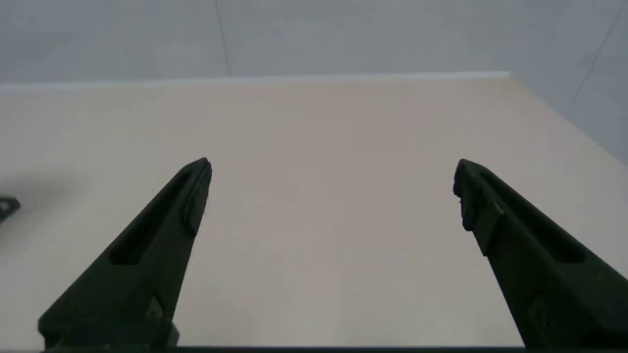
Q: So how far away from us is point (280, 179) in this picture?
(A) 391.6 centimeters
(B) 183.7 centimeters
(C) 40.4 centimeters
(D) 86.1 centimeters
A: C
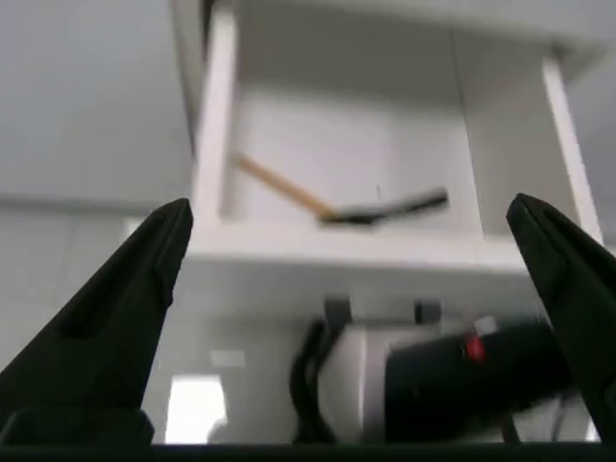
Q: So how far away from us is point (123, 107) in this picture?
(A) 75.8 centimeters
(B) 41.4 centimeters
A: B
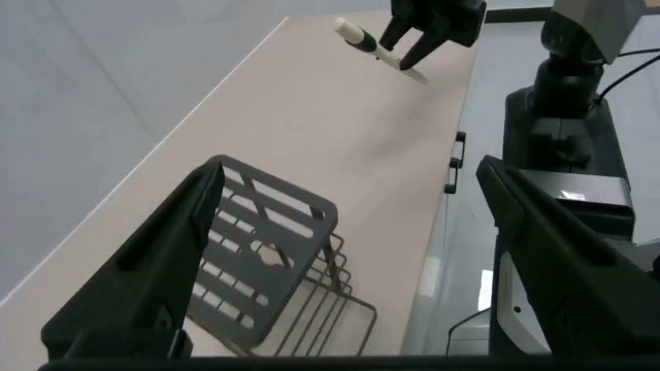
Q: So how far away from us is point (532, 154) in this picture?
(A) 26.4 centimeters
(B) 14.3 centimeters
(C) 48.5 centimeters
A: C
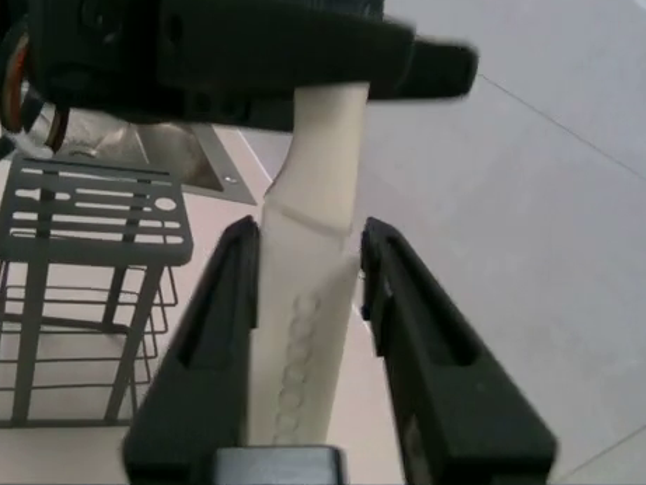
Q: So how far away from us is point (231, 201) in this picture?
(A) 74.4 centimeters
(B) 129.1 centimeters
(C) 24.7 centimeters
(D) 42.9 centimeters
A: A
